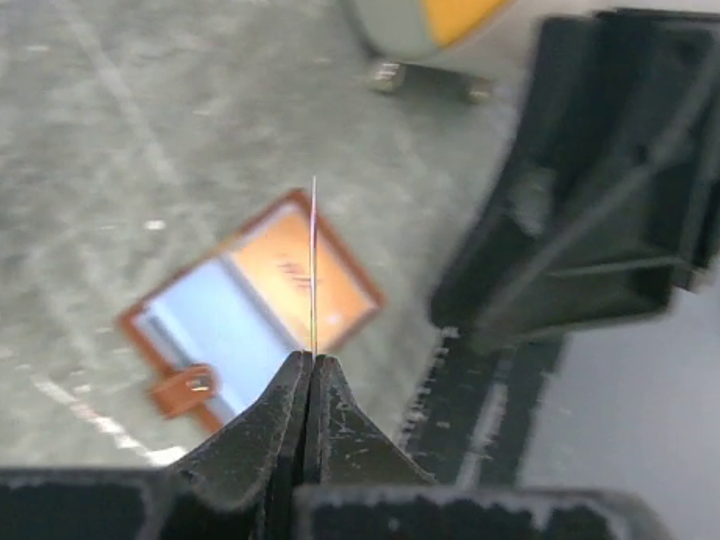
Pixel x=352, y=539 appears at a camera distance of three centimetres.
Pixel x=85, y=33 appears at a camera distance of forty centimetres.
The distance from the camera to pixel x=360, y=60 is fifty-five centimetres.
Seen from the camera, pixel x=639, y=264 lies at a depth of twenty-two centimetres.
